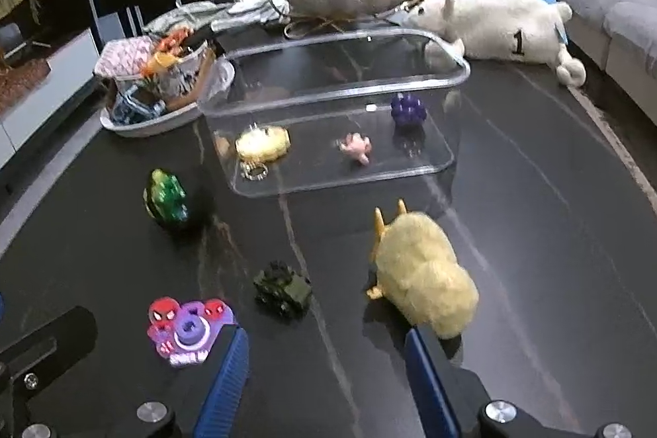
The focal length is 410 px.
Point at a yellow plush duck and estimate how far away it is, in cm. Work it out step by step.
Pixel: (421, 275)
Edge pixels: (396, 307), (443, 231)
Span in the image = sqrt((443 - 396)^2 + (307 - 231)^2) = 89 px
Actual span: about 5.4 cm
Depth = focal length * actual span / span in the image = 410 * 5.4 / 89 = 24.9 cm
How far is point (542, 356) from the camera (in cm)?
22.4
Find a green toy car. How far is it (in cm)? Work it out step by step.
Pixel: (280, 288)
Edge pixels: (258, 274), (308, 307)
Span in the image = sqrt((308 - 258)^2 + (307 - 274)^2) = 60 px
Actual span: about 4.1 cm
Depth = focal length * actual span / span in the image = 410 * 4.1 / 60 = 28.0 cm
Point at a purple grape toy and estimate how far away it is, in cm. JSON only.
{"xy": [405, 108], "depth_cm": 31.9}
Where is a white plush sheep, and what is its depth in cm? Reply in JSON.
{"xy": [501, 22], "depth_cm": 51.1}
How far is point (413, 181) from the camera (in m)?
0.362
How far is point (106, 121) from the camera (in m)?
0.510
